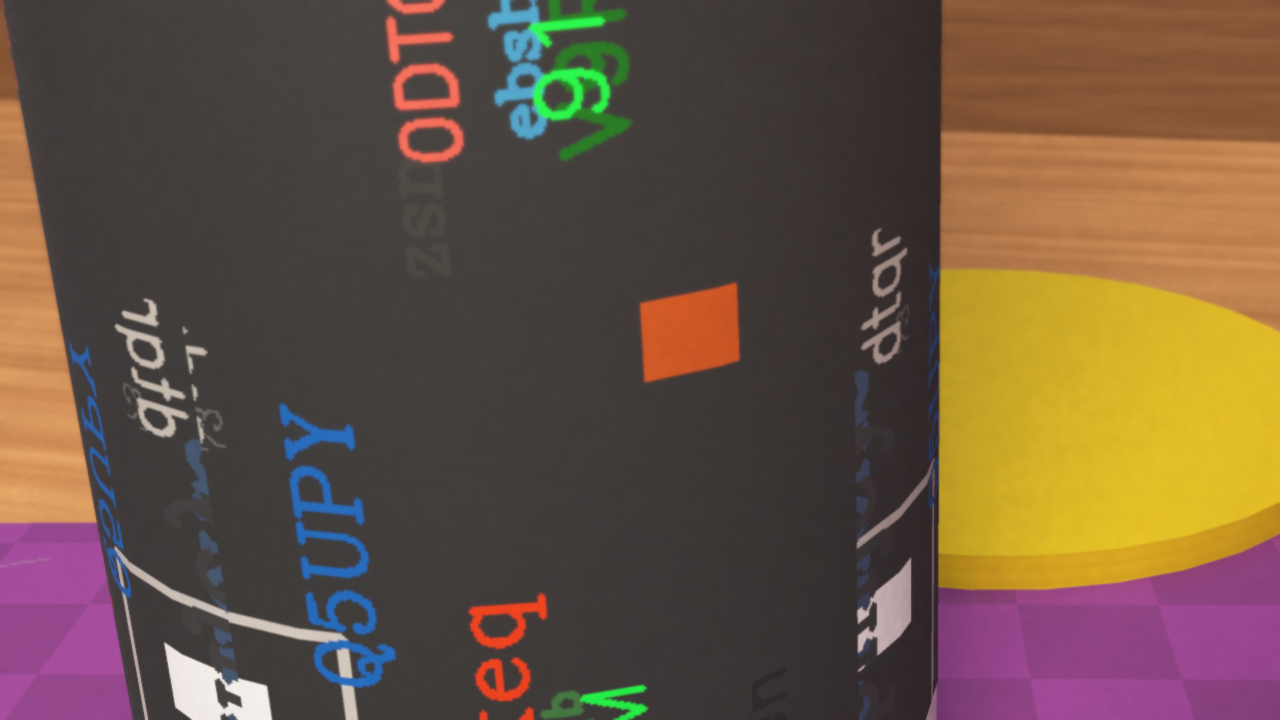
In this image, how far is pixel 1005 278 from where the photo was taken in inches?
10.61

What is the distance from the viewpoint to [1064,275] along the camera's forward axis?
0.884 feet

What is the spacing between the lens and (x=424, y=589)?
0.120 m

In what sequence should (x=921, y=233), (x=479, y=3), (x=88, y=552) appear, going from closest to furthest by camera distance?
(x=479, y=3) → (x=921, y=233) → (x=88, y=552)

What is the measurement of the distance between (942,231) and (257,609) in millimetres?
198

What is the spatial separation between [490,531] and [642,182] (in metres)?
0.024

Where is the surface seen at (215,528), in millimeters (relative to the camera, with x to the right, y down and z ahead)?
(-28, 11, 123)

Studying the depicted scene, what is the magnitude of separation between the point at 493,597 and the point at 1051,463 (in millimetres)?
109

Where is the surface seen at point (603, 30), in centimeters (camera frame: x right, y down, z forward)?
(-0.2, -1.9, 10.7)

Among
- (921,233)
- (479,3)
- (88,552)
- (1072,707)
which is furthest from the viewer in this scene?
(88,552)

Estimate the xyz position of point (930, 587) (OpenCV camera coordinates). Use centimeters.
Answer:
(2.2, 1.8, 14.5)

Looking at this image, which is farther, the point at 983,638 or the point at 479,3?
the point at 983,638

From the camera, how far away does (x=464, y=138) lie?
108mm

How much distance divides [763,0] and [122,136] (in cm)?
4.0

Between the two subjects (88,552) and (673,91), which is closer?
(673,91)

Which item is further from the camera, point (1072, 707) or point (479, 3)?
point (1072, 707)

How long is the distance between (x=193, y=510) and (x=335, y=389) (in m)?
0.016

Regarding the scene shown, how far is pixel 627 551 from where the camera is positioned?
12.0 centimetres

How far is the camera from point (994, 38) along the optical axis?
414mm

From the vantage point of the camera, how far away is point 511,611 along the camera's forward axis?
120 mm

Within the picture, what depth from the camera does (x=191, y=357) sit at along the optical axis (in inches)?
4.68

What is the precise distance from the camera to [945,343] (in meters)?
0.248
